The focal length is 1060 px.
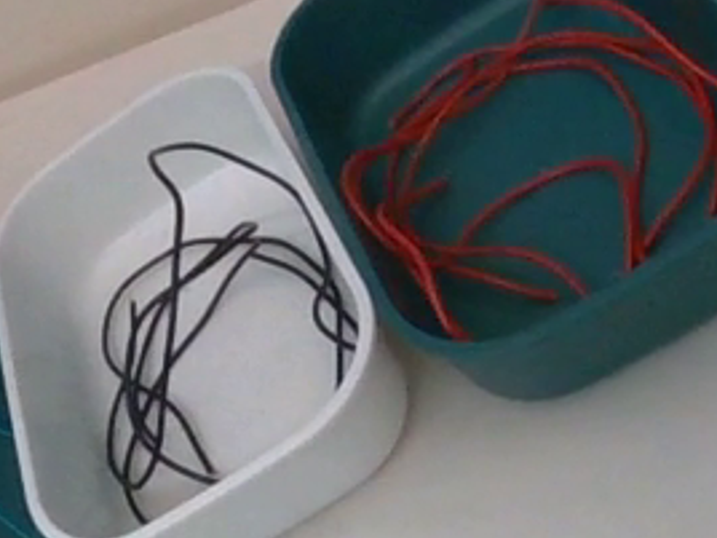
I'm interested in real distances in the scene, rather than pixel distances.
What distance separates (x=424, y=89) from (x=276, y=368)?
15.8 cm

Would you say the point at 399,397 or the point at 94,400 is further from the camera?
the point at 94,400

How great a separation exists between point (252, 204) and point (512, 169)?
0.139 m

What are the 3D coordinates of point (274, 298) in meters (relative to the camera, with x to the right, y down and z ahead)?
(-0.041, 0.014, 0.505)

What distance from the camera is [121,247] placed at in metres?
0.570

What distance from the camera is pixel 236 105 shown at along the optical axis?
53.2cm

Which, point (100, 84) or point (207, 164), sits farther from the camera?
point (100, 84)

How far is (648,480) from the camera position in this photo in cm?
37.7

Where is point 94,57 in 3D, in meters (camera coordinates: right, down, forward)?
(-0.182, -0.145, 0.719)

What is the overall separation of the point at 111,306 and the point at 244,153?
0.352ft

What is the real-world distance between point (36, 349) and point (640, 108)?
0.975 feet

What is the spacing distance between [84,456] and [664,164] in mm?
282

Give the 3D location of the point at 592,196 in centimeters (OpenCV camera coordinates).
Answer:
(9.7, -3.0, 45.2)

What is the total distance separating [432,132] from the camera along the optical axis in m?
0.497

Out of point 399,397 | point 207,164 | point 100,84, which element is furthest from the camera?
point 100,84

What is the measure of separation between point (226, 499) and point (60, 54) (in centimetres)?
44.1

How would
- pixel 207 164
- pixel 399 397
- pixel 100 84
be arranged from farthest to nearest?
pixel 100 84 > pixel 207 164 > pixel 399 397

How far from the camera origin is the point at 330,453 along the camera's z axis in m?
0.391

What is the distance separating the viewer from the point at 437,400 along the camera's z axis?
0.435m

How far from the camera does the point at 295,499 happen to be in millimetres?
402

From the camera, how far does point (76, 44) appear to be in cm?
71.0

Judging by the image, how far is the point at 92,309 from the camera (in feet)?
1.824

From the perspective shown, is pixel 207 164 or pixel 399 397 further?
pixel 207 164
